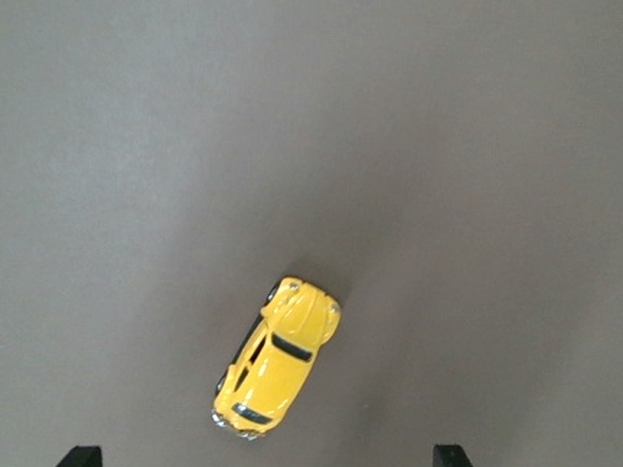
How far from the camera would you say the point at (x=475, y=42) is? -> 36.9 cm.
How far from the camera would you say the point at (x=439, y=397) is? -> 39.7 cm.
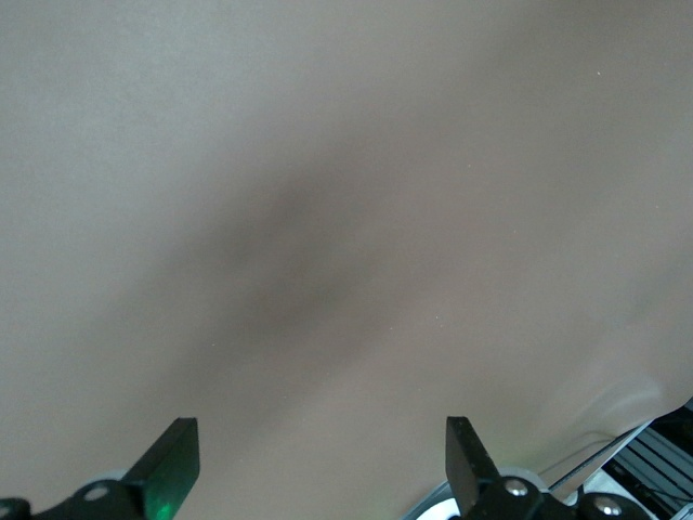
How far from the camera would you say the point at (x=644, y=347) is? -> 65.8 cm.
How far from the camera would you say the point at (x=491, y=256) is? -> 50.8 cm.
